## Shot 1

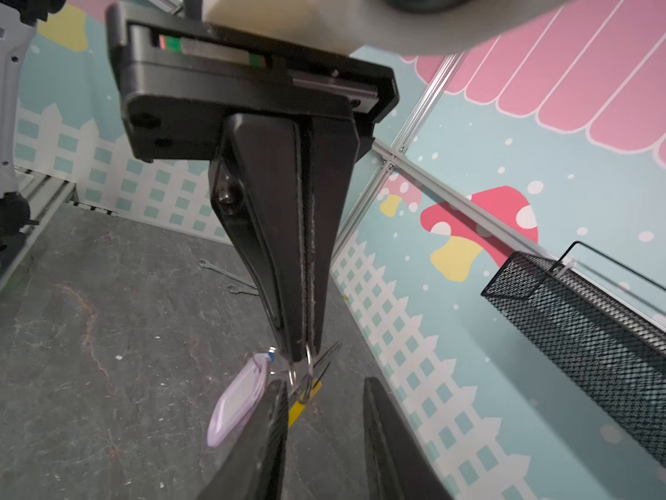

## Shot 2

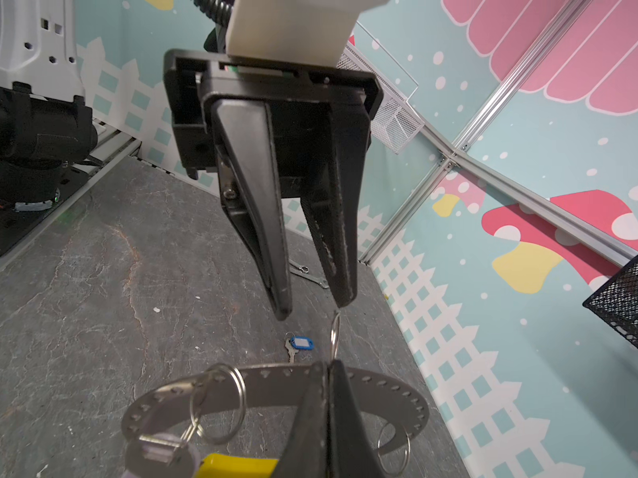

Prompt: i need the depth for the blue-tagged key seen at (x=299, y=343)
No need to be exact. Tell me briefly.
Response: The camera is 462 mm from the blue-tagged key seen at (x=299, y=343).

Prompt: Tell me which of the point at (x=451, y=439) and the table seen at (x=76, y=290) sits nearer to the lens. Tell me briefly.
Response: the table seen at (x=76, y=290)

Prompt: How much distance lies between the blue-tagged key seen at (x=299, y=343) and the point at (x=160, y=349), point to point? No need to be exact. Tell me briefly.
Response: Estimated: 207 mm.

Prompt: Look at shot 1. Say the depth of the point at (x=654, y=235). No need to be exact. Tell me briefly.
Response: Estimated at 444 mm.

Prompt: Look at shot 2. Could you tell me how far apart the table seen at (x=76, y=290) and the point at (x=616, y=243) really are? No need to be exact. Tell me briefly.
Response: About 775 mm apart.

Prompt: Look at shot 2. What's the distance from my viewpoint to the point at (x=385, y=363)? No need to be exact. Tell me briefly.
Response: Its depth is about 570 mm.

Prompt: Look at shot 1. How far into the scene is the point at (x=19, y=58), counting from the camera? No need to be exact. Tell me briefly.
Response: The depth is 264 mm.

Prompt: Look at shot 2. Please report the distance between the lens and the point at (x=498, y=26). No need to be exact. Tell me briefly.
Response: 636 mm, roughly.

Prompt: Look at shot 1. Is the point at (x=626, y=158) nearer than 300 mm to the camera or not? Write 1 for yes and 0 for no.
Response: 0

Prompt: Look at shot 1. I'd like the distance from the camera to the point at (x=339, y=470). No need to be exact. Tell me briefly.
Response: It's about 460 mm away.

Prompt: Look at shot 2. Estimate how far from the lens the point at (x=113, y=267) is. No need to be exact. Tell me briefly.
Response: Looks like 376 mm.

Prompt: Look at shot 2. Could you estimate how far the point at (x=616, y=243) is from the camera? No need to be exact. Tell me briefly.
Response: Somewhere near 416 mm.

